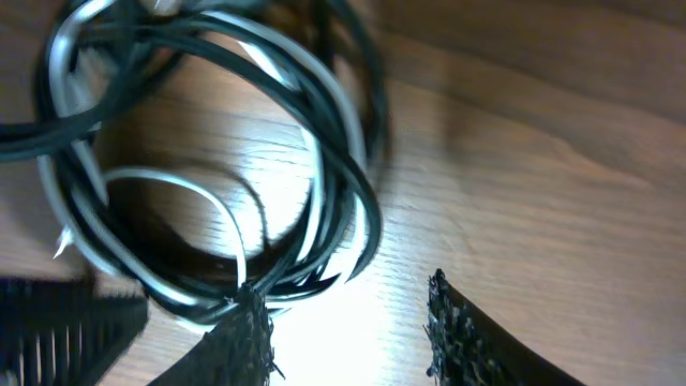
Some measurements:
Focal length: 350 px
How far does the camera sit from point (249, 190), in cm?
14.0cm or so.
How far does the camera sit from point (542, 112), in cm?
I'd estimate 11.8cm.
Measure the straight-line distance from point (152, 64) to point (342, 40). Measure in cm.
7.0cm or so.
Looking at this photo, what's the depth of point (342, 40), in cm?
It's roughly 11.7cm from the lens.
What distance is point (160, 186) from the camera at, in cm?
Approximately 14.4cm.
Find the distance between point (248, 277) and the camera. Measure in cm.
Approximately 15.5cm.
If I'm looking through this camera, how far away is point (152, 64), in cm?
Close to 12.7cm.
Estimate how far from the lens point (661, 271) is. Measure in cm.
Looks like 13.4cm.
